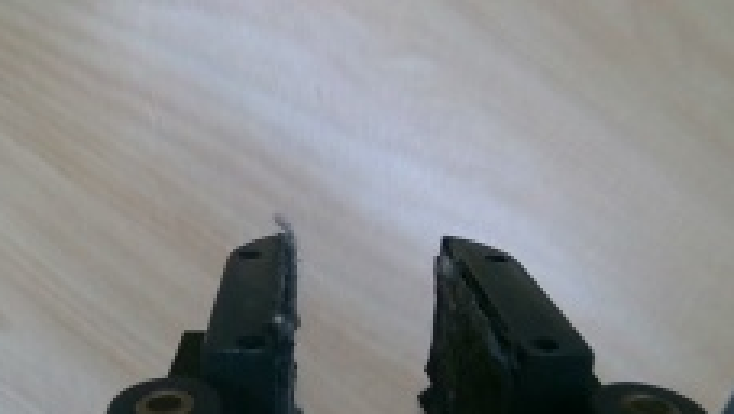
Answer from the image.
Report the point-to-point distance between the surface at (263, 182) and the surface at (114, 270).
1: 2.2 inches
2: 4.0 inches
3: 7.2 inches
=> 1
Looking at this photo, what's the depth of the surface at (376, 231)?
1: 17.6 inches
2: 9.6 inches
=> 2
From the camera's viewpoint, is the surface at (541, 250) closer in than the surface at (176, 286)?
1: No
2: Yes
=> 1
